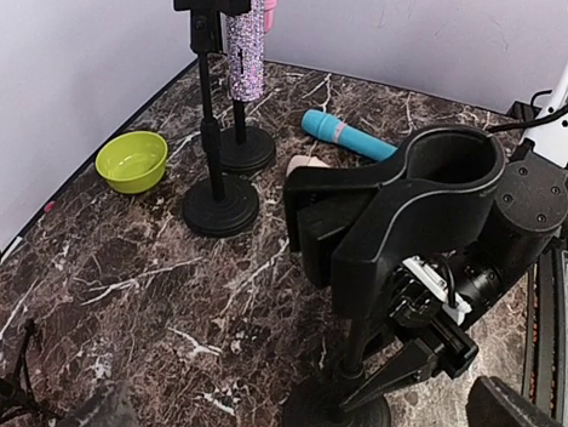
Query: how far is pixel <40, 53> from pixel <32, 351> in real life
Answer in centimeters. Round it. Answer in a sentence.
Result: I'd say 42 centimetres.
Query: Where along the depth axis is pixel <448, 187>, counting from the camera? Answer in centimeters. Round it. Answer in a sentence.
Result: That's 15 centimetres.
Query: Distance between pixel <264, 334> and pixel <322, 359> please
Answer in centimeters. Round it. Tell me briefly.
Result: 7 centimetres or so.
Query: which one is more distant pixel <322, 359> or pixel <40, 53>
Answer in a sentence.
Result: I think pixel <40, 53>.
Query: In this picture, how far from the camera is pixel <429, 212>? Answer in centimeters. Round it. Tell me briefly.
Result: Estimated at 15 centimetres.
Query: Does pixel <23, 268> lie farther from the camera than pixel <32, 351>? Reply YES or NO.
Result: YES
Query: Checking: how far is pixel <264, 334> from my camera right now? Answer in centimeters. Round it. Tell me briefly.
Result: Roughly 46 centimetres.
